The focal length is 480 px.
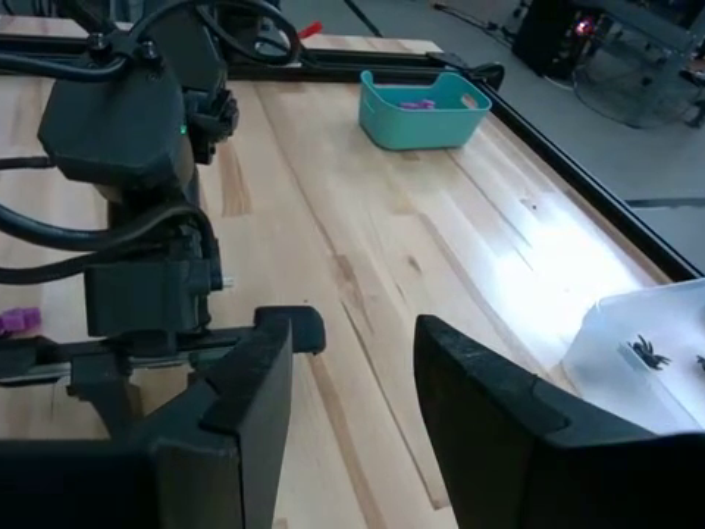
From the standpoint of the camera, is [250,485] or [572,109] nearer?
[250,485]

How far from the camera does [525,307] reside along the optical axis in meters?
0.43

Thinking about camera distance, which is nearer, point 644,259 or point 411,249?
point 411,249

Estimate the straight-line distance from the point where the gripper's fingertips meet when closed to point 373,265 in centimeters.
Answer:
32.3

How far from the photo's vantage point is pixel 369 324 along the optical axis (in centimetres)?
38.2

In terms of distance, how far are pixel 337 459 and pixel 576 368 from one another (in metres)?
0.21

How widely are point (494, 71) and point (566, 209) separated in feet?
1.05

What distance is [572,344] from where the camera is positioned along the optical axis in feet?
1.26

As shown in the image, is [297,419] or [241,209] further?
[241,209]

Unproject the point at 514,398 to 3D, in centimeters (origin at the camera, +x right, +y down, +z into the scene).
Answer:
(2.3, 1.9, 7.1)

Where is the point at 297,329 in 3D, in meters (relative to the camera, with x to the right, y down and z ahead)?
(-0.031, 0.036, 0.267)

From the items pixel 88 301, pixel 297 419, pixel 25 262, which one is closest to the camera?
pixel 88 301

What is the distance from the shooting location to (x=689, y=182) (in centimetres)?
280.3

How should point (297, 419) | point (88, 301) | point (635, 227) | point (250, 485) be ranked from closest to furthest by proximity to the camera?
point (250, 485)
point (88, 301)
point (297, 419)
point (635, 227)

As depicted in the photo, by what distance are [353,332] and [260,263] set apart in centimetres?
10.0

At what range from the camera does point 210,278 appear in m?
0.24

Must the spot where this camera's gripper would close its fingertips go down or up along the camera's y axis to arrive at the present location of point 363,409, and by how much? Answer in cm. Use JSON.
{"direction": "down", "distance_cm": 8.0}

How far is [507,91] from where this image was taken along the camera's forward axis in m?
3.23

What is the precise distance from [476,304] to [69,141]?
335mm

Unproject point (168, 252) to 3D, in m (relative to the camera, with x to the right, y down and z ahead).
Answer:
(-0.089, -0.006, 0.226)

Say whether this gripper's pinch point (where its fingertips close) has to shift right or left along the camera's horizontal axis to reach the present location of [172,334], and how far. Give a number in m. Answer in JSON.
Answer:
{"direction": "left", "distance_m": 0.091}

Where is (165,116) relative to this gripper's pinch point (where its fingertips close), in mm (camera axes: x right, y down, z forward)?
(-87, -84, 99)

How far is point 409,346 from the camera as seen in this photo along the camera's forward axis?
0.38 meters

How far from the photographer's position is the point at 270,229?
0.44m

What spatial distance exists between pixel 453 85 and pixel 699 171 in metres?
3.00

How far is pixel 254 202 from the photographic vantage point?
46.0 centimetres

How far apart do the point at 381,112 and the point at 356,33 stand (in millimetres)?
3125
